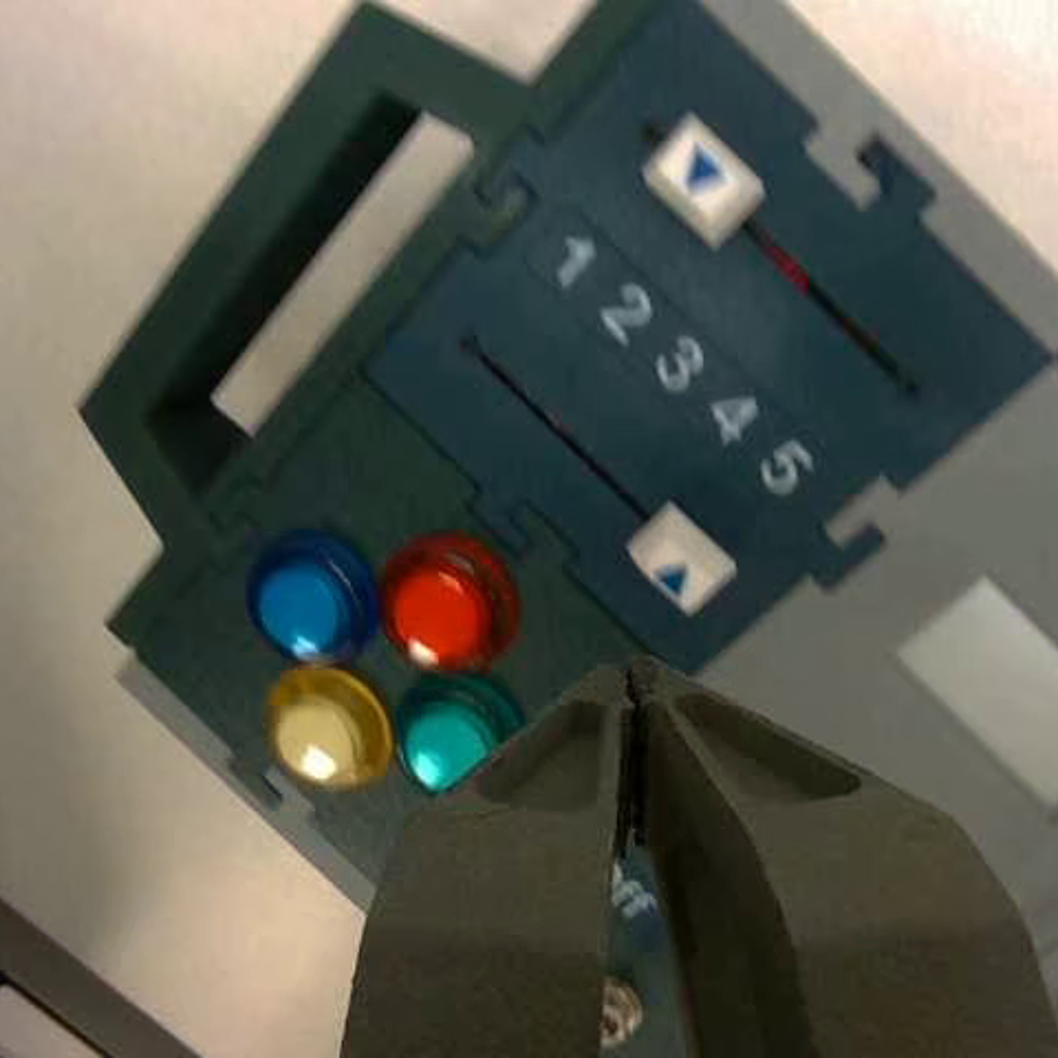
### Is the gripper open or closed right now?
The gripper is closed, with its tips together.

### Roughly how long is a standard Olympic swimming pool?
50 metres

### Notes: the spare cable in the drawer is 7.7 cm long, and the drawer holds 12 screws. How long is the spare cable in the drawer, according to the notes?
The spare cable is 7.7 cm long.

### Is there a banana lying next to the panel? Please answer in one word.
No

### Would the bottom slider at (682,558) make it through a 2 in-wide passage? Return a boolean.
true

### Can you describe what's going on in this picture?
A dark gripper points at a dark panel made of interlocking pieces, resting on a pale surface. The panel has four round coloured buttons, two pale sliders in narrow slots, and a row of printed numbers. There is also a frame-like part with a long opening on the left.

